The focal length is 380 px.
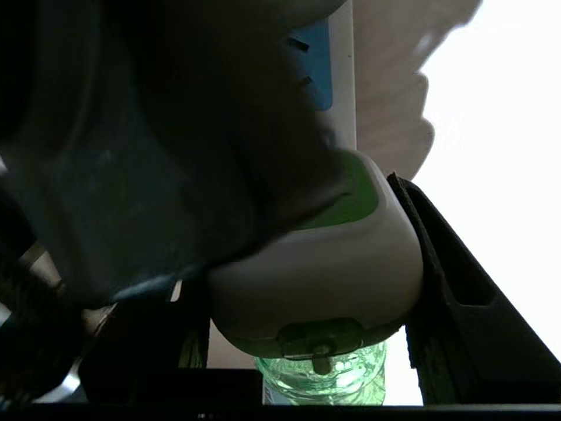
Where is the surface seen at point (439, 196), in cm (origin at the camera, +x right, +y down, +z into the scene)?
(8.4, -0.7, 20.0)

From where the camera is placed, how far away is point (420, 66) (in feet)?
0.566

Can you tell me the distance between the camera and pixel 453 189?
7.76 inches

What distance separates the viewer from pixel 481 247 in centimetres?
20.8

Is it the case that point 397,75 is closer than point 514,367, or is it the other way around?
point 514,367

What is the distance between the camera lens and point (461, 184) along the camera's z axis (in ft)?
0.641

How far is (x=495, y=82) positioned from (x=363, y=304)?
0.482 feet

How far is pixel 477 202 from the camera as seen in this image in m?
0.199

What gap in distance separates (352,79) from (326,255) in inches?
4.76

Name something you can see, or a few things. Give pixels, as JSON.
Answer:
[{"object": "green bottle", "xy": [324, 373]}]

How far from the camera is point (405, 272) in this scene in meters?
0.081

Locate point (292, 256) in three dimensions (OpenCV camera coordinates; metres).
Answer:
(0.002, 0.010, 0.079)

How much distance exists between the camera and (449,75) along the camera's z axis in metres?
0.173

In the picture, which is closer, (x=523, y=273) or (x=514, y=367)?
(x=514, y=367)

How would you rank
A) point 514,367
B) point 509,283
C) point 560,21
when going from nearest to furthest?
point 514,367, point 560,21, point 509,283

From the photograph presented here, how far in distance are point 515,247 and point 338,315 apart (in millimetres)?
175

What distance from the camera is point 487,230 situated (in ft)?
0.672

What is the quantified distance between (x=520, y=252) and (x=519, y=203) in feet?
0.103
